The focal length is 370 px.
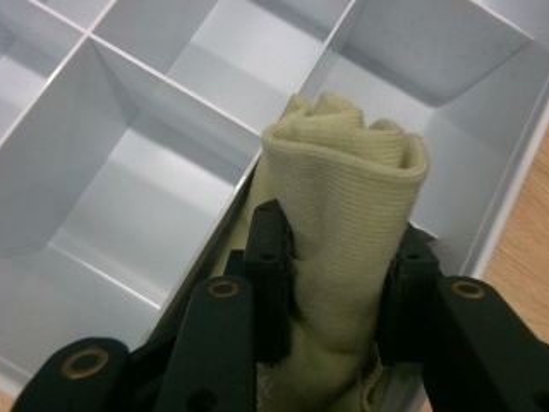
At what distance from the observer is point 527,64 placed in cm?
11.8

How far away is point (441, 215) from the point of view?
11.7 cm

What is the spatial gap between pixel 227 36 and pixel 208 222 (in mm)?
86

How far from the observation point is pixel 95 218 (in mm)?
156

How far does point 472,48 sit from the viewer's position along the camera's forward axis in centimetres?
13.9

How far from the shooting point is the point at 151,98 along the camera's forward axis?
135 mm

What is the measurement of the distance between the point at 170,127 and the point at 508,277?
6.47 inches

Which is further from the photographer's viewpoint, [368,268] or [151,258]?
[151,258]

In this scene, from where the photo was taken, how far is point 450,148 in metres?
0.140

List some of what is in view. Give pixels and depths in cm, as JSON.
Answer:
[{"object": "rolled yellow cloth", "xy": [345, 225], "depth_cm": 7.0}]

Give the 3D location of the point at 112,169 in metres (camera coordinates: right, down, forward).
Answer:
(-0.068, -0.015, 0.159)

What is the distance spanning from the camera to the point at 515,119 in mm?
105

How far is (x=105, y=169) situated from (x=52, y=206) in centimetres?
2.6

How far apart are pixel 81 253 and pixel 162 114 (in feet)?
0.212

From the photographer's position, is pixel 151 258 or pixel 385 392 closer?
pixel 385 392

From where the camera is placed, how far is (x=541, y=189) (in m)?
0.171

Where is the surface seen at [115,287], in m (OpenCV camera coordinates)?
(-0.062, 0.032, 0.150)
